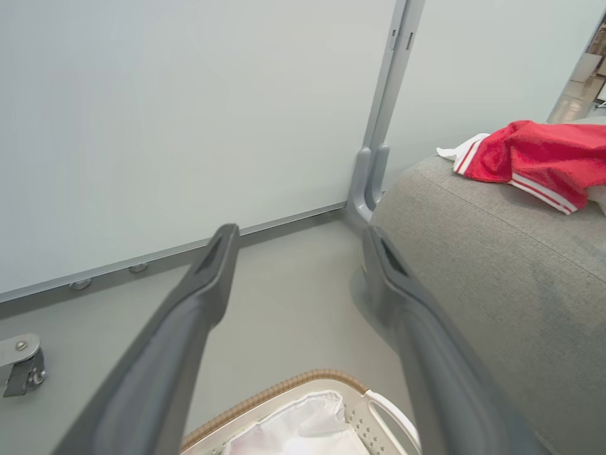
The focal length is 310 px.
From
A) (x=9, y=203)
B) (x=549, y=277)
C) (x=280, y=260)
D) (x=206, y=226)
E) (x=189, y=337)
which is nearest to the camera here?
(x=189, y=337)

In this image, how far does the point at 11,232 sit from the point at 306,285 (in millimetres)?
544

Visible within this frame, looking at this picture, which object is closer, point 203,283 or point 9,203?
point 203,283

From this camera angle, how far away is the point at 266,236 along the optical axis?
2.708 ft

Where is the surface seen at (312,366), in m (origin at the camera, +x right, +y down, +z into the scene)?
(0.017, 0.247, 0.555)

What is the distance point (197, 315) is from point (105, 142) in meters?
0.49

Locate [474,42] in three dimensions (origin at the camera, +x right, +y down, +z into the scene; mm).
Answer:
(440, -474, 767)

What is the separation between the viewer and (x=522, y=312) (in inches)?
14.89

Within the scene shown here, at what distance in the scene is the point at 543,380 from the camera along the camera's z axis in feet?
1.22

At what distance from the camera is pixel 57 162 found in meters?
0.43

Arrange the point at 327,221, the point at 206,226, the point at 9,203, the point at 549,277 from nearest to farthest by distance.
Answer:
the point at 549,277, the point at 9,203, the point at 206,226, the point at 327,221

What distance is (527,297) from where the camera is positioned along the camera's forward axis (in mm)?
372

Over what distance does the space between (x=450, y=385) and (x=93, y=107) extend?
0.52m

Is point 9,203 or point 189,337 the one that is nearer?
point 189,337

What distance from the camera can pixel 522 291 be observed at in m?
0.38

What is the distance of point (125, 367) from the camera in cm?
5.8

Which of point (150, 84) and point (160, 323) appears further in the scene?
point (150, 84)

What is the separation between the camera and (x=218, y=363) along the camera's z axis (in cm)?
53.5

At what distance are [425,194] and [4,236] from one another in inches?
25.71

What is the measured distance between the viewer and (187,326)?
6.8 cm

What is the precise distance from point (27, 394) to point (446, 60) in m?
1.08

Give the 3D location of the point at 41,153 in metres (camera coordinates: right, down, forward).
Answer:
(-0.373, -0.105, 0.412)

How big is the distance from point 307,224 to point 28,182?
24.73 inches
